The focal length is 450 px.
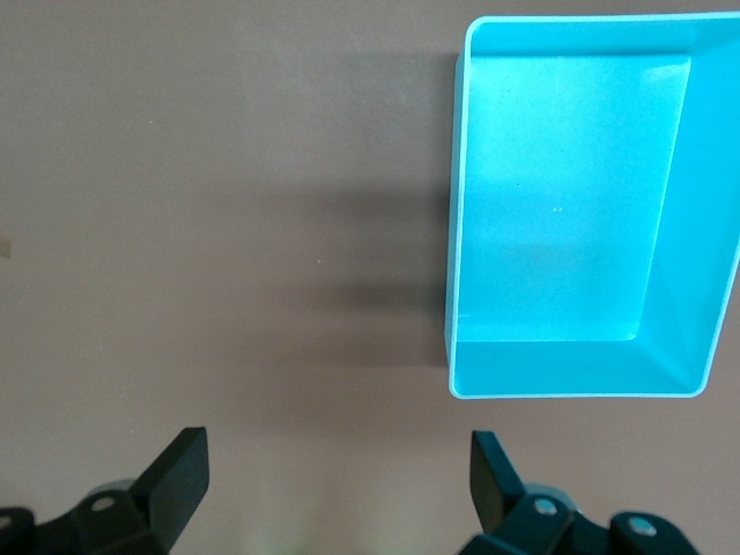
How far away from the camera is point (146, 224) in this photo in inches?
18.63

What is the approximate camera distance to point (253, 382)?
529mm

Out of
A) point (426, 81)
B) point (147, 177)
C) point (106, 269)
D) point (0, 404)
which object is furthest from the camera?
point (0, 404)

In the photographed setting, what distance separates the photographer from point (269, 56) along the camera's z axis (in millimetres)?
423

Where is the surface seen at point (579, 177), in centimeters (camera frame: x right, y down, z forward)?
(21.2, -10.4, 45.5)

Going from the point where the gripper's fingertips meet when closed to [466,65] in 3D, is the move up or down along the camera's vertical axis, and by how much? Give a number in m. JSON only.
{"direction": "up", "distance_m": 0.222}

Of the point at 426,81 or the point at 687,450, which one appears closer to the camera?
the point at 426,81

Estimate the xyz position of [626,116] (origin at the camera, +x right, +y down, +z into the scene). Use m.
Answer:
(0.249, -0.161, 0.436)

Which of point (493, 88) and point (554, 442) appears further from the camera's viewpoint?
point (554, 442)

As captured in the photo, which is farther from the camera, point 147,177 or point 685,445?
point 685,445

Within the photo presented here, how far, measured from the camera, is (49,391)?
53.6 centimetres

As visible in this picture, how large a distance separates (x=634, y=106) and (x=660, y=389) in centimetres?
27.5

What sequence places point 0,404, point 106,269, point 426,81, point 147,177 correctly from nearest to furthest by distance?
point 426,81
point 147,177
point 106,269
point 0,404

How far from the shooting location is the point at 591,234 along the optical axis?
0.474 metres

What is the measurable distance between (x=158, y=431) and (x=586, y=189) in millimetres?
570

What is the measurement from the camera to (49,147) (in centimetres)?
45.0

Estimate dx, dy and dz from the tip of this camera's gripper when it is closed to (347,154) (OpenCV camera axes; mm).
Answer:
(-15, -185, 286)

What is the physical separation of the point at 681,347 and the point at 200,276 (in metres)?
0.504

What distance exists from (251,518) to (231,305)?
30.5 cm

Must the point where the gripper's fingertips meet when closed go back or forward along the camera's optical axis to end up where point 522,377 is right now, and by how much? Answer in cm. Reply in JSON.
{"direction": "forward", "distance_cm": 27.9}

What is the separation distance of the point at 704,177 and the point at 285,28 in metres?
0.416

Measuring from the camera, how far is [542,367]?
0.461 meters

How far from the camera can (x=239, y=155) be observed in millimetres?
451

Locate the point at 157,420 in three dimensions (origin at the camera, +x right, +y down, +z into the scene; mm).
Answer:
(-265, 174, 547)

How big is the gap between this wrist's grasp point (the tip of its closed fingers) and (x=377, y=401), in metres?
0.382

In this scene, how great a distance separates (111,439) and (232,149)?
39.6 centimetres

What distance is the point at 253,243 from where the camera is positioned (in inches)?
18.83
